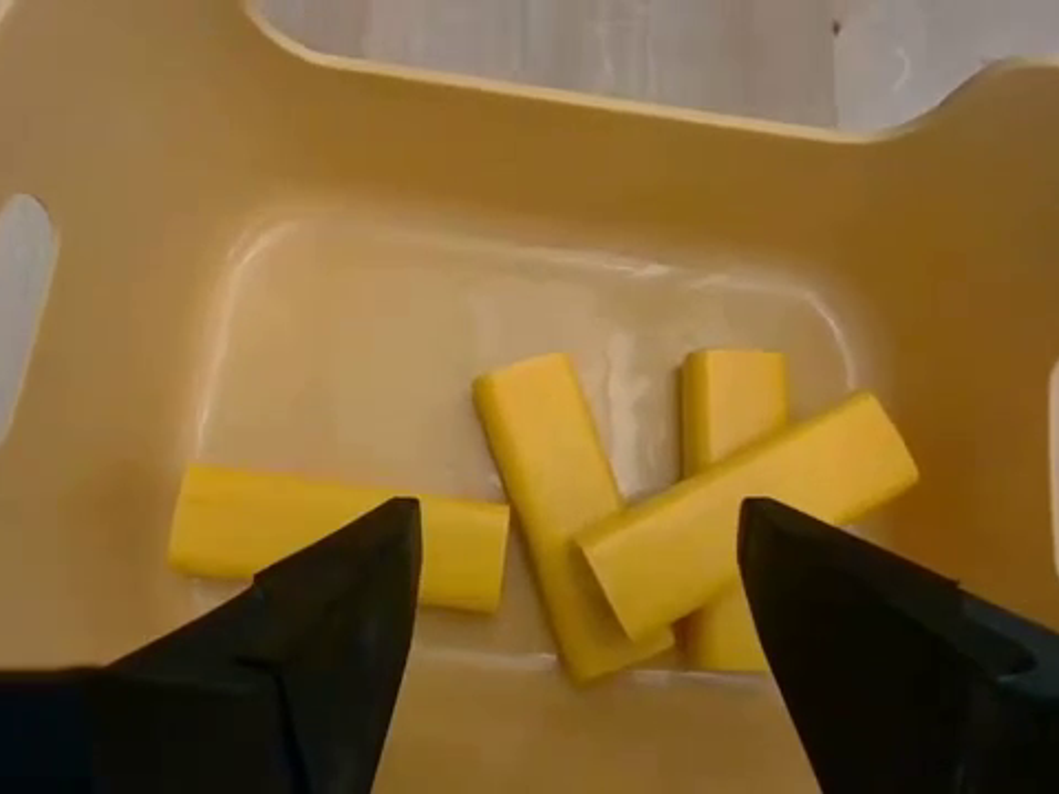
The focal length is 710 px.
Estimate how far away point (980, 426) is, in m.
0.151
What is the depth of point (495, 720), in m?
0.159
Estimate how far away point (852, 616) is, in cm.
7.6
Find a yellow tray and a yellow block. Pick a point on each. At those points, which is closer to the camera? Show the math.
Yellow tray: at (356, 230), depth ≈ 18.4 cm
Yellow block: at (563, 492), depth ≈ 16.1 cm
Comparison: 16.1 < 18.4
Closer: yellow block
